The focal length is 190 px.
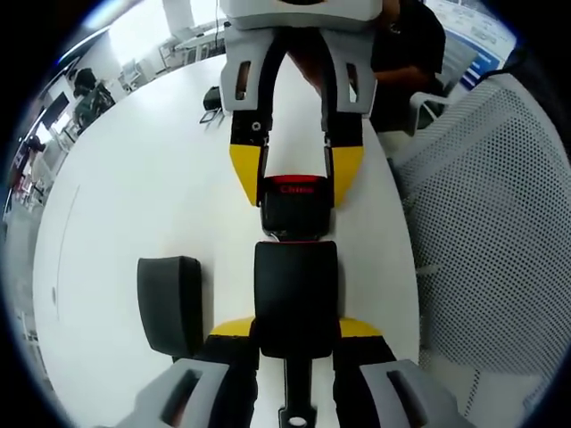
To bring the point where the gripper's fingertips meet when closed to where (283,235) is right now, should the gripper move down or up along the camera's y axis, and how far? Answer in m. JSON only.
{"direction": "up", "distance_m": 0.053}

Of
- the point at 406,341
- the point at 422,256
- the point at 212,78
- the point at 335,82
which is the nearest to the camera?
the point at 335,82

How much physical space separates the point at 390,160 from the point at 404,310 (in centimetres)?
15.9

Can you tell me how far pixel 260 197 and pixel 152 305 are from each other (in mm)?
116

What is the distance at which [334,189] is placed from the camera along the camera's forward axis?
12.7 centimetres

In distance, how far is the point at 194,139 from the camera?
0.192m

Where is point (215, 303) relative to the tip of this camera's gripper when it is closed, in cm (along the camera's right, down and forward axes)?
(-6.4, 0.0, 1.2)

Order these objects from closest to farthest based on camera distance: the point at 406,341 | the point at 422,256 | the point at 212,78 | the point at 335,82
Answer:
1. the point at 335,82
2. the point at 406,341
3. the point at 422,256
4. the point at 212,78

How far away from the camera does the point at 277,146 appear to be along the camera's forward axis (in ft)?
0.591

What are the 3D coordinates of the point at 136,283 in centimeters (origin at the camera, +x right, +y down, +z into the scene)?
(-15.5, 5.5, 13.1)

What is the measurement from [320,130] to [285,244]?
14.5 cm

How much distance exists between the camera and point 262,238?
146mm

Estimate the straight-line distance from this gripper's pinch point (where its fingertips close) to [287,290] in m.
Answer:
0.027

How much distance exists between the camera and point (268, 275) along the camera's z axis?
4.16 inches

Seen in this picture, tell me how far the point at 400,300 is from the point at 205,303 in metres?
0.154

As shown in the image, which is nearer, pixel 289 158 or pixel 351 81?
pixel 351 81

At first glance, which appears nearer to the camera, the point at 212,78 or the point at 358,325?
the point at 358,325

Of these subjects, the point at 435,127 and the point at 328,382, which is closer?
the point at 328,382

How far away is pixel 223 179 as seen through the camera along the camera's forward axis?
0.167 metres

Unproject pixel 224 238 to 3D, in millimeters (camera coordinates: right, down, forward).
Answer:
(-57, 9, 146)

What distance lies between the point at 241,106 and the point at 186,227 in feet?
0.369

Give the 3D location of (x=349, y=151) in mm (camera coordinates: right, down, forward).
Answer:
(35, -48, 109)

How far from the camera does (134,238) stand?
147mm

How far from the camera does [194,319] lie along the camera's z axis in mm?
110

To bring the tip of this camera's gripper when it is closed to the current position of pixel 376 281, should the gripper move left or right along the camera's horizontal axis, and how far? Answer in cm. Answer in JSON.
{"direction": "right", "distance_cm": 6.0}

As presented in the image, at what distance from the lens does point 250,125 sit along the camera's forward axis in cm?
10.3

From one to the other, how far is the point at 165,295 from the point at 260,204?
3.78 inches
